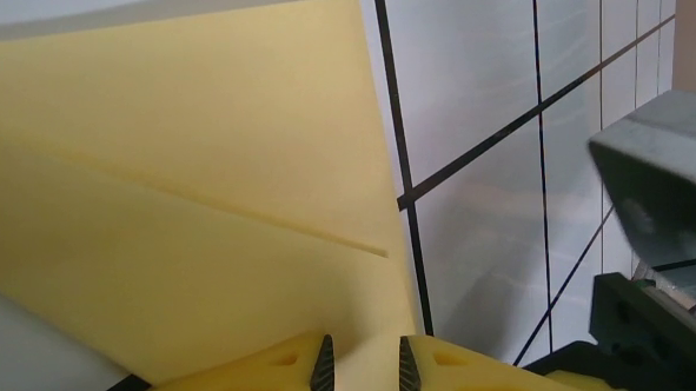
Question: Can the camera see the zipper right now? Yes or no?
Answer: no

